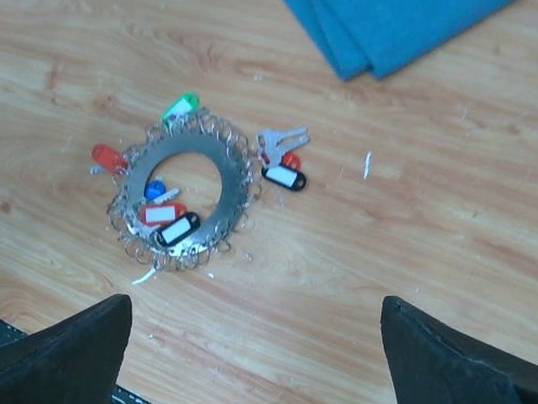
Question: how far left-right is the red-tagged key near (106, 157) relative to the hand
(in centimeters)
Answer: left 18.0

